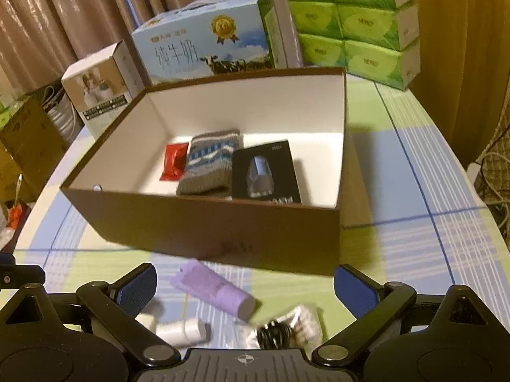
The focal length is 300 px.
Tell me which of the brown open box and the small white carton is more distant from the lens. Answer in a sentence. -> The farther one is the small white carton.
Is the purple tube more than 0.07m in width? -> no
